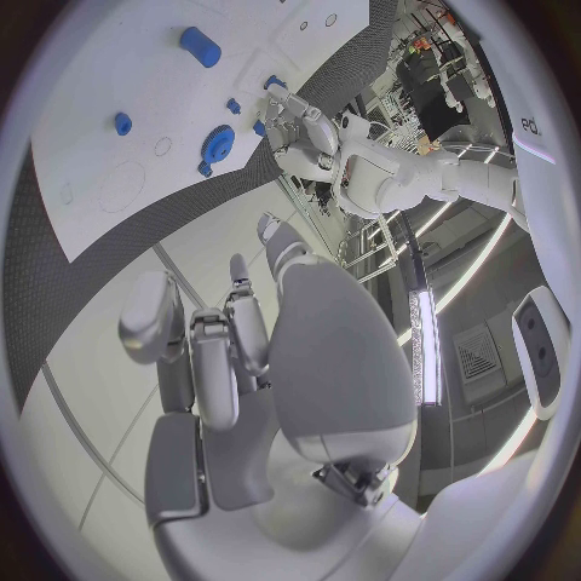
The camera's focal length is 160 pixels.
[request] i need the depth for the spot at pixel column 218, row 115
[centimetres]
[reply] 17.9
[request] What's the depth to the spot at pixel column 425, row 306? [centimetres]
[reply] 52.7
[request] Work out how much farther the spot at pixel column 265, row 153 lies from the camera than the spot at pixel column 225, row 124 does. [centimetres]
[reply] 22.0
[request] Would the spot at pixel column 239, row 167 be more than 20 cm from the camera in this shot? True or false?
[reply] True
